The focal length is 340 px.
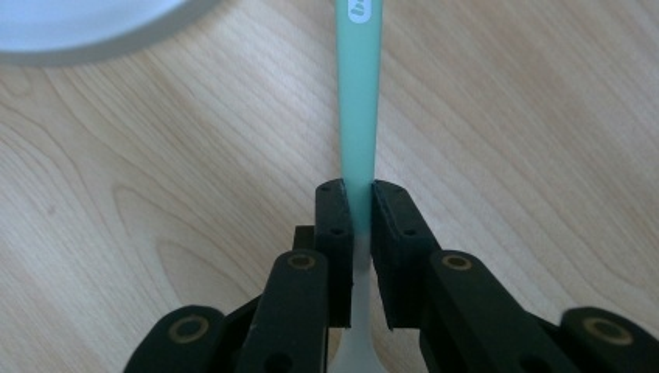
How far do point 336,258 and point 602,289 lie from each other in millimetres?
128

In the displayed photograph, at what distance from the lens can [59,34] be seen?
0.423ft

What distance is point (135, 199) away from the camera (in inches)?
5.36

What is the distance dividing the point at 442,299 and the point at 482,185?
0.090 m

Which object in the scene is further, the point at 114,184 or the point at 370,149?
the point at 114,184

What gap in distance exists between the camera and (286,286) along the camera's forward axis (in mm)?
63

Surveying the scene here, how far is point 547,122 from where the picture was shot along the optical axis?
14.1 cm

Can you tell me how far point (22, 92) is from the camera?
139 millimetres

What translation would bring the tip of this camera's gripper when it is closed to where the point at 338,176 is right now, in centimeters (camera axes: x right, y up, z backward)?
(-0.5, 1.1, -2.6)

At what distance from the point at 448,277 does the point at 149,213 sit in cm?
11.9

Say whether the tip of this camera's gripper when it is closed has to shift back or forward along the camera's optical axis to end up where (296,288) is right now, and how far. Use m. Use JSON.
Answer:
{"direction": "back", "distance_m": 0.050}

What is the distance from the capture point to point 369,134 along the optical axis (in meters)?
0.092

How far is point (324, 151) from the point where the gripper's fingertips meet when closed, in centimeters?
3.5

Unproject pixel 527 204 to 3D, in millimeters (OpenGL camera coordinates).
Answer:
(82, -8, -139)

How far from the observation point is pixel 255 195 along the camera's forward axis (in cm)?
13.7

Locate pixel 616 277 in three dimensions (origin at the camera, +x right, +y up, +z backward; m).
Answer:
(0.118, -0.037, -0.137)

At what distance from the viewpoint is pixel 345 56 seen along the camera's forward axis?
8.4 cm

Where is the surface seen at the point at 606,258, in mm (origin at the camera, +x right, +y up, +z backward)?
(114, -30, -138)

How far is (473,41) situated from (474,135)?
41 millimetres

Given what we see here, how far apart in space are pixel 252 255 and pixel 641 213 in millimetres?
161

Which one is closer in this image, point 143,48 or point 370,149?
point 370,149

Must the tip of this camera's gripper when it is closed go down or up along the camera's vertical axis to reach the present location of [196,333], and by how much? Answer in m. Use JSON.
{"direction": "down", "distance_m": 0.017}

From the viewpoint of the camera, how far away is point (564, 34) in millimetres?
143

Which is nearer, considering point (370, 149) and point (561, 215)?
point (370, 149)

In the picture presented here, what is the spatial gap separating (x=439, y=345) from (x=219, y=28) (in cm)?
14.0
